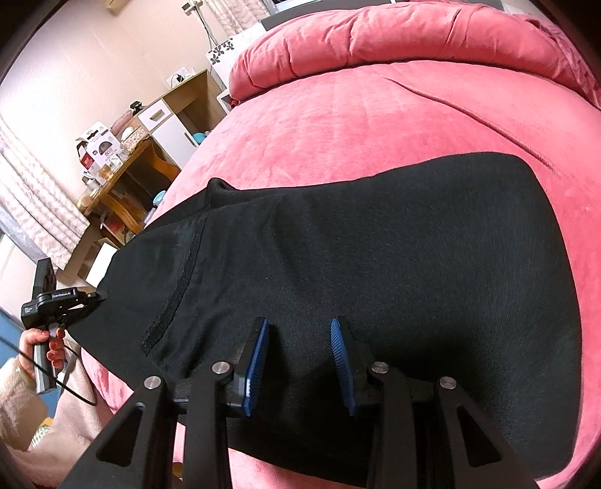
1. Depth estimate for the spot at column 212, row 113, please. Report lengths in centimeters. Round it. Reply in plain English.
The spot at column 212, row 113 appears at a camera distance of 187cm.
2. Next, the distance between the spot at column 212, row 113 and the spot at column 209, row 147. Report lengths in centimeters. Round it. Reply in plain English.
The Euclidean distance from the spot at column 212, row 113 to the spot at column 209, row 147 measures 198cm.
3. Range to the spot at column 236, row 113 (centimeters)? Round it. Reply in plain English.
Relative to the camera, the spot at column 236, row 113 sits at a depth of 58cm.
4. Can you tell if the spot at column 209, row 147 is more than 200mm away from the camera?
yes
